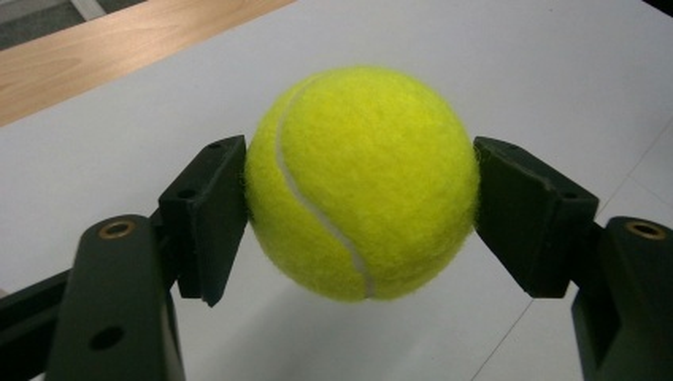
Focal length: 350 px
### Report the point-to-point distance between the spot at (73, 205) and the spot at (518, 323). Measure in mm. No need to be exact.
270

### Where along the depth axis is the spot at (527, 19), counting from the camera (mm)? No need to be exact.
341

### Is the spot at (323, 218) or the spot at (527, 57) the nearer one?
spot at (323, 218)

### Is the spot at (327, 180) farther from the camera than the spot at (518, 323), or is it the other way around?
spot at (518, 323)

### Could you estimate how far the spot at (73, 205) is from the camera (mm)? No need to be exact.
202

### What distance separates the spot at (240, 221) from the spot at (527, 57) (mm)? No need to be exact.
322

